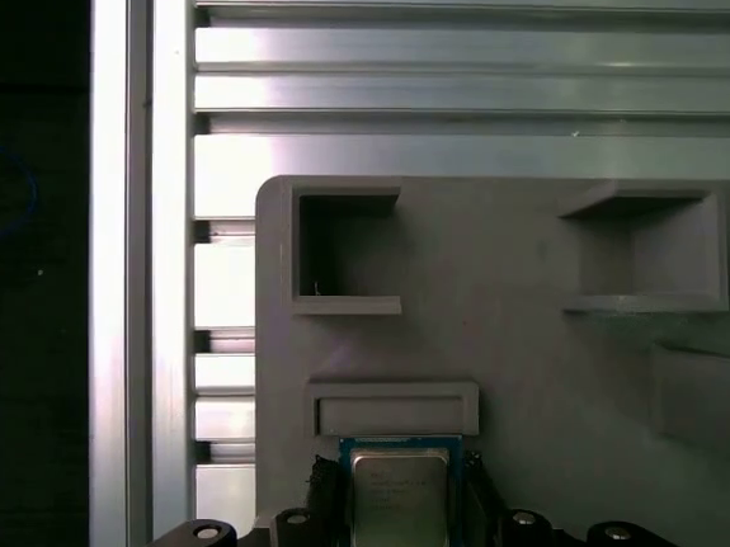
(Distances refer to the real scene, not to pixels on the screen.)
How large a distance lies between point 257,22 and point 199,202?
7.1cm

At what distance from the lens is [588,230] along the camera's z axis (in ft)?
0.59

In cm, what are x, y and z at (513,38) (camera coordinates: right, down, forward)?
(5.6, -8.9, 18.9)

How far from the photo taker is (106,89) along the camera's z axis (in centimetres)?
18.5

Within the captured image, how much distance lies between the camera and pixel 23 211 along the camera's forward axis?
1.03 metres

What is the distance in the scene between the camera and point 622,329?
17.9 centimetres

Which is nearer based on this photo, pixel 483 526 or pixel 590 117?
pixel 483 526

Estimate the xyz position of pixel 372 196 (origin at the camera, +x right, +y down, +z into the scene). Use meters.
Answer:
(0.002, -0.022, 0.143)

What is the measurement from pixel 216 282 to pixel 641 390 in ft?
0.52

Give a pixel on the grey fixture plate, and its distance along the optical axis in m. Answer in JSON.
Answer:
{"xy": [523, 300], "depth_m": 0.178}

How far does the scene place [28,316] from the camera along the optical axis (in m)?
1.02

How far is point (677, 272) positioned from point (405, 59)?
0.12 metres

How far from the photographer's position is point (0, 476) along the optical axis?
1.00 metres

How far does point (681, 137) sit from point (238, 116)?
0.17m

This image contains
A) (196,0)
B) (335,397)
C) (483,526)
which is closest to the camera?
(483,526)

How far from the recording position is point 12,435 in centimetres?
100.2

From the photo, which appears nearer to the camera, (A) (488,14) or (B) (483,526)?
(B) (483,526)

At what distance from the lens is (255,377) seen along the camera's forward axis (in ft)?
0.57
